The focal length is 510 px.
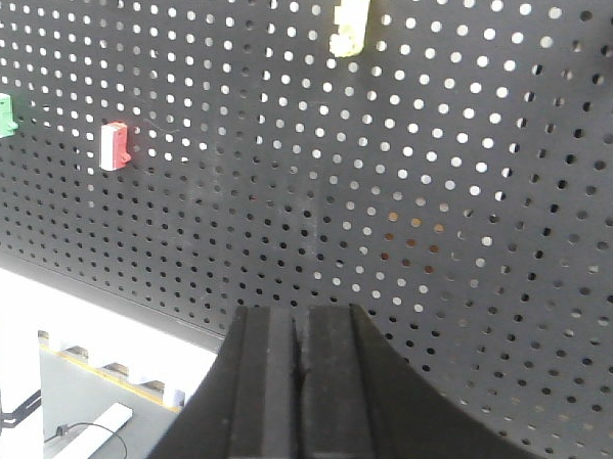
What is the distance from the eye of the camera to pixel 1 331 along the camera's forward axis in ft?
3.142

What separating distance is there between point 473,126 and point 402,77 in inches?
2.15

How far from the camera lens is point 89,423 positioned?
1409mm

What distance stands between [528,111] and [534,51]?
0.112 feet

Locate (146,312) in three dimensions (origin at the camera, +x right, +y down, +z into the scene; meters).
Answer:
(-0.150, 0.078, 0.477)

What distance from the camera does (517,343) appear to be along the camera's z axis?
1.166 feet

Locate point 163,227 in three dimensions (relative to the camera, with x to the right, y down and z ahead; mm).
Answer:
(-124, -2, 437)

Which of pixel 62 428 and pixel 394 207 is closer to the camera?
pixel 394 207

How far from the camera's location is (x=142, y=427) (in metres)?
1.444

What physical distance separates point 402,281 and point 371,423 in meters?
0.306

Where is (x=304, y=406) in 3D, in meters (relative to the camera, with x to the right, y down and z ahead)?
(0.000, 0.027, 0.080)

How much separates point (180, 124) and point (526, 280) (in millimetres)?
276

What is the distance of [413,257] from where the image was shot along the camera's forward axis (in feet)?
1.186

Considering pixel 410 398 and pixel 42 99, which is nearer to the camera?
pixel 410 398

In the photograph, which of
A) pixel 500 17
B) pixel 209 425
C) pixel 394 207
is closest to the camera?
pixel 209 425

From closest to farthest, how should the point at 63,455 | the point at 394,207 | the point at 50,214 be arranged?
the point at 394,207
the point at 50,214
the point at 63,455

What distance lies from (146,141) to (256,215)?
0.111 meters

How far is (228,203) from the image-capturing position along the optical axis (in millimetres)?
404

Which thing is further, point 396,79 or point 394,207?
point 394,207

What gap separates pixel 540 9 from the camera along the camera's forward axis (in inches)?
11.14

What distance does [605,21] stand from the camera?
274mm

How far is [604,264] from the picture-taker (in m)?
0.317

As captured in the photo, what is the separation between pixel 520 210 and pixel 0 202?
475 millimetres
